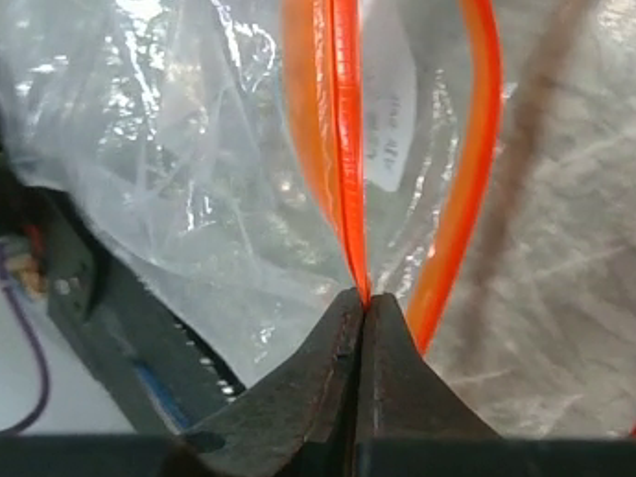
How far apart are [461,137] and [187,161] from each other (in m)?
0.16

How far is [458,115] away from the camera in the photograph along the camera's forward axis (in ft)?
0.73

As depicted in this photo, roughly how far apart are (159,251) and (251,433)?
0.31m

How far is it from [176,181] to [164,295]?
0.239 ft

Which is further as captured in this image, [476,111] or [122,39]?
[122,39]

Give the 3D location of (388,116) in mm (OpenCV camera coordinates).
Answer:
(24, -41, 240)

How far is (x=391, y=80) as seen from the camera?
234 millimetres

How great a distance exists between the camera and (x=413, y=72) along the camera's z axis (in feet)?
0.75

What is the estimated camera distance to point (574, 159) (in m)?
0.20

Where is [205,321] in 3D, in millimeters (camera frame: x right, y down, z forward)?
(-56, 42, 375)

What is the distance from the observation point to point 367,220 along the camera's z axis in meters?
0.27

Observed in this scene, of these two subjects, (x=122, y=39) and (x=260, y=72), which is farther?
(x=122, y=39)

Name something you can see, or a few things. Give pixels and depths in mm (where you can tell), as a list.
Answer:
- zipper [318,0]
- zip-top bag [137,39]: 339 mm

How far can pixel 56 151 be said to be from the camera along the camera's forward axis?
0.43 m

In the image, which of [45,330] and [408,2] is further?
[45,330]

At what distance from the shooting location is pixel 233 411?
0.09 metres

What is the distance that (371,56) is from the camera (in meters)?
0.24
